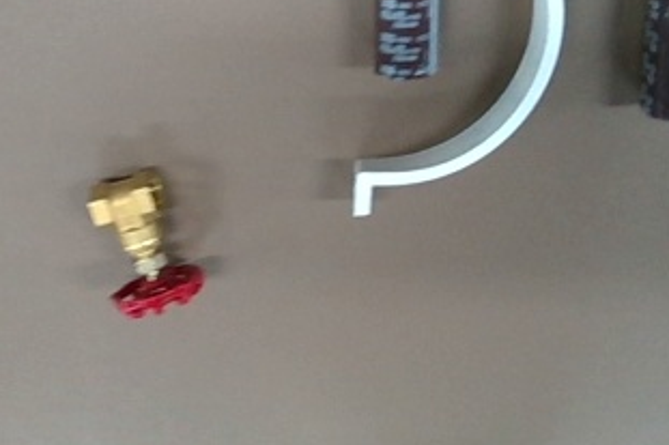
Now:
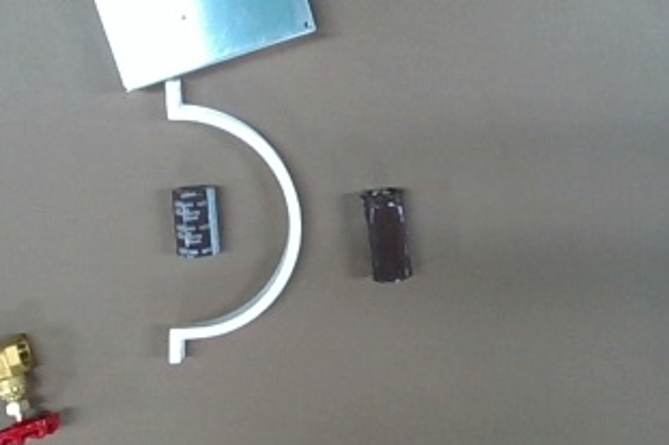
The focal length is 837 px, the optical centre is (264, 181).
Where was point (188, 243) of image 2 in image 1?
[397, 60]
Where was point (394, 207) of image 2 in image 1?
out of view
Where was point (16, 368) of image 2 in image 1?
[147, 216]
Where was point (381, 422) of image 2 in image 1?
[613, 285]
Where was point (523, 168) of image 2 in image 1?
out of view
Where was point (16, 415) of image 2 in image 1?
[148, 274]
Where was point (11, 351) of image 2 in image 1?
[141, 195]
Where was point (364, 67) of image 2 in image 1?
out of view
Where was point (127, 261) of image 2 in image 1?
[300, 76]
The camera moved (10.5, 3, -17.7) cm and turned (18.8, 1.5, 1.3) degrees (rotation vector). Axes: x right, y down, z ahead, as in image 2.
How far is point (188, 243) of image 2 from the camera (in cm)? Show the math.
In image 1: (397, 60)
Lens distortion: small
Without the rotation = (397, 60) rotated by (-18.8, -1.5, -1.3) degrees = (376, 334)
Parallax in x = 376 - 188 = 188 px
Pixels from centre = 376 - 264 = 112 px
Depth = (focal length × move right - pixels from centre × move ahead) / parallax = (837 × 10.5 - 112 × (-17.7)) / 188 = (8788.5 - (-1982.4)) / 188 = 10770.9 / 188 = 57.3 cm
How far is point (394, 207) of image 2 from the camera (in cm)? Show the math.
In image 1: out of view, so can't triangulate
Estimated depth ≈ 56.2 cm
